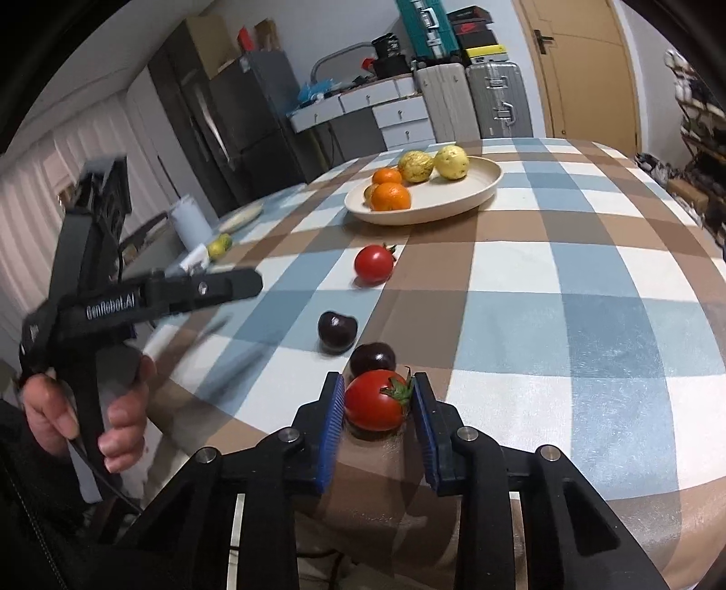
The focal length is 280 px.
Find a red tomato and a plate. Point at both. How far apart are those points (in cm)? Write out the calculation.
Red tomato: at (376, 398), depth ≈ 11.5 cm
Plate: at (243, 216), depth ≈ 93.9 cm
Offset across the image ≈ 65.6 cm
Depth offset = 93.9 − 11.5 = 82.4 cm
Straight-line distance = √(offset across the image² + depth offset²) = √(65.6² + 82.4²) = 105.3 cm
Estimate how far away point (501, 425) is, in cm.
11.5
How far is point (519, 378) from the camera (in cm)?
12.9
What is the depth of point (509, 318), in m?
0.16
